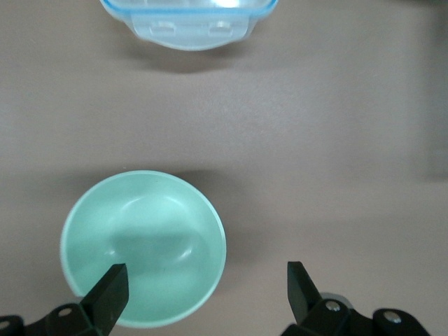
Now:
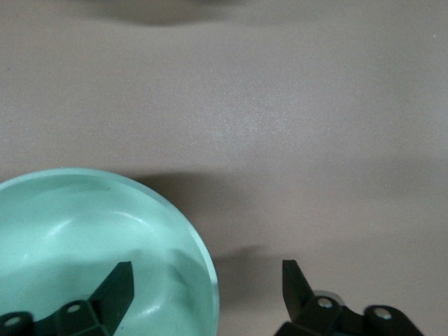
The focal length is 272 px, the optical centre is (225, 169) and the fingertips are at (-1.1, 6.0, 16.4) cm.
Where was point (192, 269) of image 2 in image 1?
[209, 235]
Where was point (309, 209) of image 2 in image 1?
[287, 195]
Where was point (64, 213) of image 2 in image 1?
[129, 196]
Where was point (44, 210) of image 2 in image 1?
[117, 194]
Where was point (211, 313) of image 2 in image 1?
[219, 266]
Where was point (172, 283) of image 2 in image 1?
[195, 242]
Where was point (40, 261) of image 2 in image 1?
[113, 226]
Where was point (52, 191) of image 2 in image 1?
[122, 183]
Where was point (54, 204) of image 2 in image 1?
[123, 191]
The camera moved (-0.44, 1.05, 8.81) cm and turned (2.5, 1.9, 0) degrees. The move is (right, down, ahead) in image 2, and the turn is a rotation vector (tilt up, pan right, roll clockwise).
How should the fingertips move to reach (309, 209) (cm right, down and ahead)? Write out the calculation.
Same point in image 1: (287, 195)
Lens distortion: small
Without the rotation = (287, 195) rotated by (-2.5, -1.9, 0) degrees = (278, 207)
Shift in x = 278 - 309 = -31 px
Pixels from centre = 278 - 225 = 53 px
Depth = (focal length * move right - pixels from centre * move ahead) / shift = (272 * (-0.44) - 53 * 8.81) / (-31) = (-119.68 - 466.93) / (-31) = -586.61 / (-31) = 18.9 cm
Right of the camera = (x - centre x) * depth / focal length = (309 - 225) * 18.9 / 272 = 5.8 cm
Down from the camera = (y - centre y) * depth / focal length = (209 - 169) * 18.9 / 272 = 2.8 cm
Offset = (right, down, depth) - fingertips = (5.8, 2.8, 18.9) - (-1.1, 6.0, 16.4) = (6.9, -3.2, 2.5) cm
Between the fingers? no
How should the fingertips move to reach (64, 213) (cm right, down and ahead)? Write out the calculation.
Same point in image 1: (129, 196)
Lens distortion: small
Without the rotation = (129, 196) rotated by (-2.5, -1.9, 0) degrees = (118, 208)
Shift in x = 118 - 64 = 54 px
Pixels from centre = 118 - 225 = -107 px
Depth = (focal length * move right - pixels from centre * move ahead) / shift = (272 * (-0.44) - (-107) * 8.81) / 54 = (-119.68 - (-942.67)) / 54 = 822.99 / 54 = 15.2 cm
Right of the camera = (x - centre x) * depth / focal length = (64 - 225) * 15.2 / 272 = -9.0 cm
Down from the camera = (y - centre y) * depth / focal length = (213 - 169) * 15.2 / 272 = 2.5 cm
Offset = (right, down, depth) - fingertips = (-9.0, 2.5, 15.2) - (-1.1, 6.0, 16.4) = (-7.9, -3.5, -1.2) cm
Between the fingers? no
